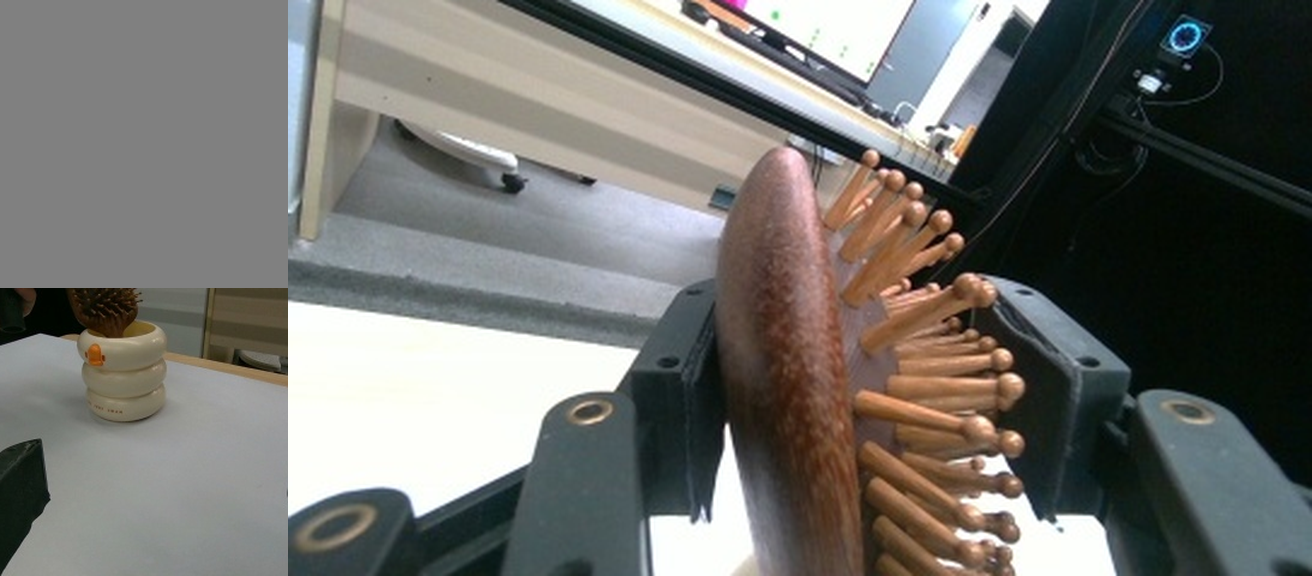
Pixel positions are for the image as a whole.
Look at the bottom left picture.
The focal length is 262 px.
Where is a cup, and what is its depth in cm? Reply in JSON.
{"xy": [126, 378], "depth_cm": 28.2}
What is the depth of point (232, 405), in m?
0.347
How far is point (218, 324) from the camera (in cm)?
141.4
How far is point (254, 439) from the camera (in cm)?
28.4
